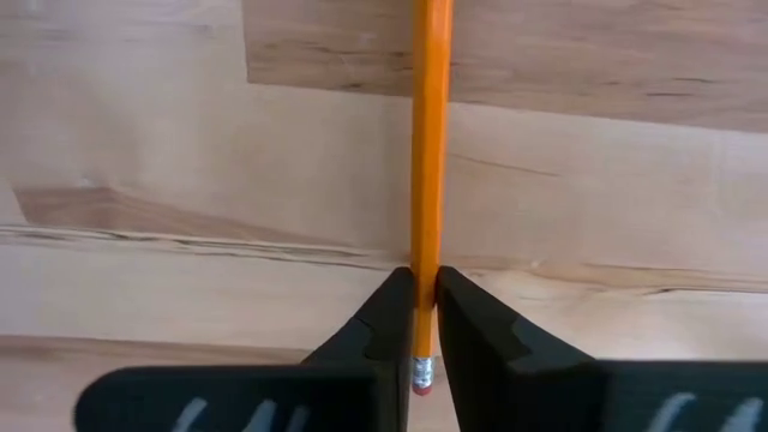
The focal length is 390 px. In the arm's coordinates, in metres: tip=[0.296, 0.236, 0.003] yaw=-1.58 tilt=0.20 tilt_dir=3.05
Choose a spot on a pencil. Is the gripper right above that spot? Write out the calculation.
Pencil: at (425, 251)
Spot straight below the gripper: (426, 257)
Error right in the picture ≈ -0.002 m
Error up in the picture ≈ 0.013 m
Picture right, in the arm's axes = (cos(yaw), sin(yaw)) = (cos(-1.58), sin(-1.58)) = (-0.009, -1.000)
Picture up, in the arm's axes = (-sin(yaw), cos(yaw)) = (1.000, -0.009)
Move = error right × picture right + error up × picture up = -0.002 × (-0.009, -1.000) + 0.013 × (1.000, -0.009) = (0.013, 0.002) m
Target = tip + move = (0.296, 0.236) + (0.013, 0.002) = (0.309, 0.238) m
Distance to move = √(0.013² + 0.002²) = 0.013 m
Lined up (within 0.02 m)? 0.013 < 0.02, so yes
